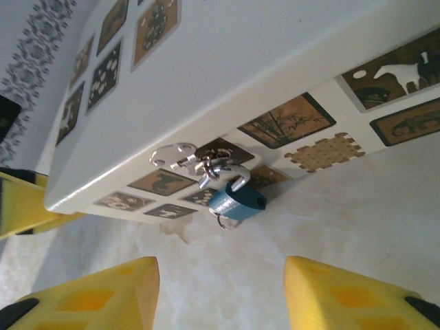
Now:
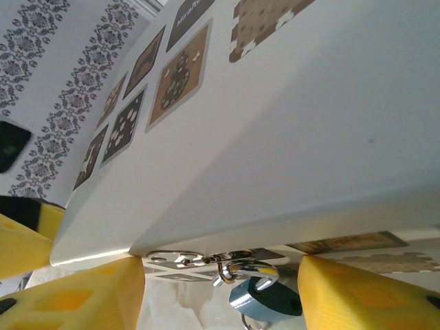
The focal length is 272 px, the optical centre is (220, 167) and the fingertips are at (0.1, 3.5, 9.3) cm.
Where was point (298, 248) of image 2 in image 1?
[263, 142]
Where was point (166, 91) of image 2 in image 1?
[145, 35]
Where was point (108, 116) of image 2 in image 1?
[82, 74]
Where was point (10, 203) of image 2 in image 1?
out of view
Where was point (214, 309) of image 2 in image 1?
[195, 227]
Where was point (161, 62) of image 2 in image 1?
[135, 14]
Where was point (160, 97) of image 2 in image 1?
[140, 41]
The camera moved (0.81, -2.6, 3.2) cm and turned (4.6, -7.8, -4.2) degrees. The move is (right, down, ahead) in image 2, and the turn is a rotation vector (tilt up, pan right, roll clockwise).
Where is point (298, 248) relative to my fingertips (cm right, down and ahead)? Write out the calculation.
Match in image 1: (263, 142)
Lens distortion: small
Without the rotation = (263, 142) rotated by (-4.6, 7.8, 4.2) degrees = (303, 168)
Shift in y = 168 - 248 = -80 px
Pixels from centre = 168 - 167 = 1 px
Depth = (focal length · move down - pixels from centre · move ahead) / shift = (272 · (-2.6) - 1 · 3.2) / (-80) = (-707.2 - 3.2) / (-80) = -710.4 / (-80) = 8.9 cm
Right of the camera = (x - centre x) · depth / focal length = (298 - 220) · 8.9 / 272 = 2.6 cm
Down from the camera = (y - centre y) · depth / focal length = (248 - 167) · 8.9 / 272 = 2.7 cm
From the fingertips = (right, down, depth) - fingertips = (2.6, 2.7, 8.9) - (0.1, 3.5, 9.3) = (2.5, -0.8, -0.4) cm
Between the fingers? maybe
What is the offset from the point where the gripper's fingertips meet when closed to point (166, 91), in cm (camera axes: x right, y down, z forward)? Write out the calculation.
Match in image 1: (145, 35)
Lens distortion: small
Without the rotation = (145, 35) rotated by (-4.6, 7.8, 4.2) degrees = (194, 60)
Shift in y = 60 - 91 = -31 px
Pixels from centre = 60 - 167 = -107 px
Depth = (focal length · move down - pixels from centre · move ahead) / shift = (272 · (-2.6) - (-107) · 3.2) / (-31) = (-707.2 - (-342.4)) / (-31) = -364.8 / (-31) = 11.8 cm
Right of the camera = (x - centre x) · depth / focal length = (166 - 220) · 11.8 / 272 = -2.3 cm
Down from the camera = (y - centre y) · depth / focal length = (91 - 167) · 11.8 / 272 = -3.3 cm
From the fingertips = (right, down, depth) - fingertips = (-2.3, -3.3, 11.8) - (0.1, 3.5, 9.3) = (-2.4, -6.8, 2.5) cm
Between the fingers? no
